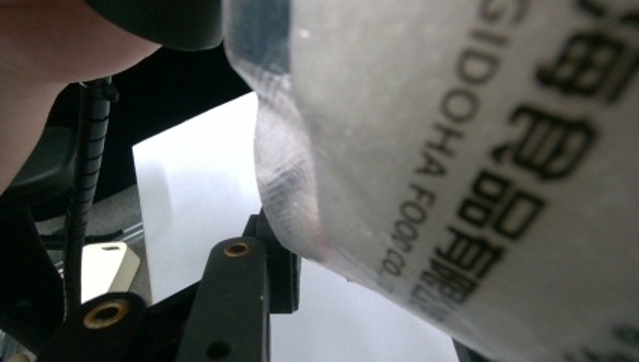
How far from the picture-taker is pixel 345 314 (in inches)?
8.16

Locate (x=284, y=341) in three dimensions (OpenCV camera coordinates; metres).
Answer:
(-0.022, 0.101, 0.205)

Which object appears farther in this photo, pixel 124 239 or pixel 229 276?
pixel 124 239

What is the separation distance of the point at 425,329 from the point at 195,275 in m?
0.171

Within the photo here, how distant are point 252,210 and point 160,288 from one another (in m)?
0.092

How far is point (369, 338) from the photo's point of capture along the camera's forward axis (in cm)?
19.4

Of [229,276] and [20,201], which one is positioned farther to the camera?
[20,201]

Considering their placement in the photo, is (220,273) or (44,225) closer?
(220,273)

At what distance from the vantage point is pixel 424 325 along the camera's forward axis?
0.192 meters

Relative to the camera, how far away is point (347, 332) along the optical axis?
0.200 meters

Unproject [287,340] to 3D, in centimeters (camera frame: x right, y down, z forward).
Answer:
(-2.0, 10.0, 20.5)

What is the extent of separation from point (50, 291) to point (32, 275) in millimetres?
26

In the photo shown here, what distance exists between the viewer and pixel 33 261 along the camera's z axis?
0.262 meters

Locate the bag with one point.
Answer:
(466, 151)

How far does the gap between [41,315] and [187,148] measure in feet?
0.649

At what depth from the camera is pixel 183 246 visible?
27.5 centimetres

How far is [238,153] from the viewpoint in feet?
1.106

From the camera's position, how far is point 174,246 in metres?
0.277
